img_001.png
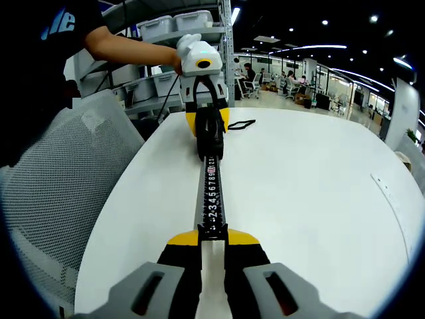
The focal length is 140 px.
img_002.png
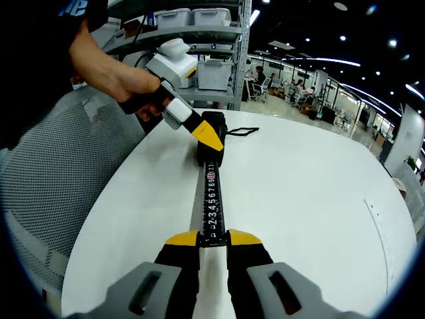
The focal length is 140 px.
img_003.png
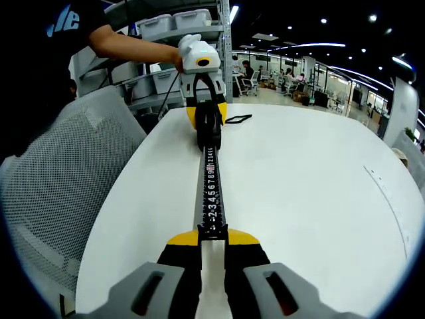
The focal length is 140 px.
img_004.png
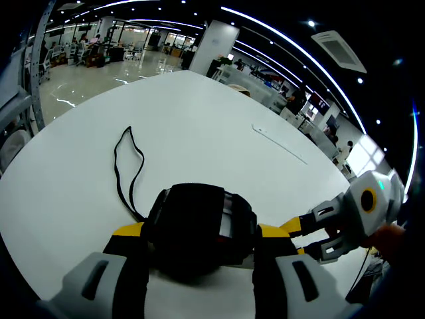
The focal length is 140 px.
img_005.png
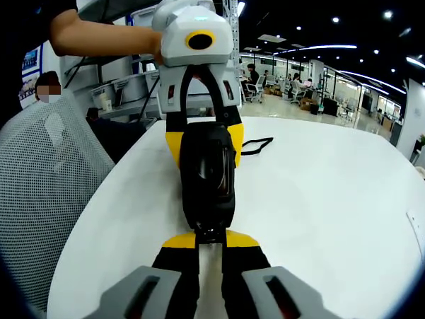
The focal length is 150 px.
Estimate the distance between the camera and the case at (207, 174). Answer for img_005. 11.1 cm
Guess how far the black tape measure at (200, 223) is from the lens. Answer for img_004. 7.3 cm
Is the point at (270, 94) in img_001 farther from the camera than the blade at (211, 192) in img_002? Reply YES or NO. YES
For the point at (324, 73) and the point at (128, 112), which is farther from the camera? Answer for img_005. the point at (324, 73)
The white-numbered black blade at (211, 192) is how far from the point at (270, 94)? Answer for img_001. 557.8 cm
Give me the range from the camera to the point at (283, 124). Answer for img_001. 39.2 cm
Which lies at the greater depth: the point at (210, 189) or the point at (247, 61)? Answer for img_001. the point at (247, 61)
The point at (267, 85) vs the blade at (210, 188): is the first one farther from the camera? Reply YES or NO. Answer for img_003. YES
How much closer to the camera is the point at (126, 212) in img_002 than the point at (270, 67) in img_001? 454.6 cm
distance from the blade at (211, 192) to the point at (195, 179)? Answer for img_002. 7.7 cm
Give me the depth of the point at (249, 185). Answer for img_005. 19.2 cm
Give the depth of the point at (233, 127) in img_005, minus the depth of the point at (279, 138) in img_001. -16.0 cm
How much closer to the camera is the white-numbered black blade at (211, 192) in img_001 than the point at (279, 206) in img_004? 7.7 cm
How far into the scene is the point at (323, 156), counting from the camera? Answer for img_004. 87.7 cm
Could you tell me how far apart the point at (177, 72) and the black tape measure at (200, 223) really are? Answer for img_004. 85.9 cm
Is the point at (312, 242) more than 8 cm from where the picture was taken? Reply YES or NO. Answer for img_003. YES
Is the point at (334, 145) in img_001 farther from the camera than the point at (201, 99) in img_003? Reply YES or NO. NO
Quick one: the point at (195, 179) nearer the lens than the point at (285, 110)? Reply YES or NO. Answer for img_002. YES
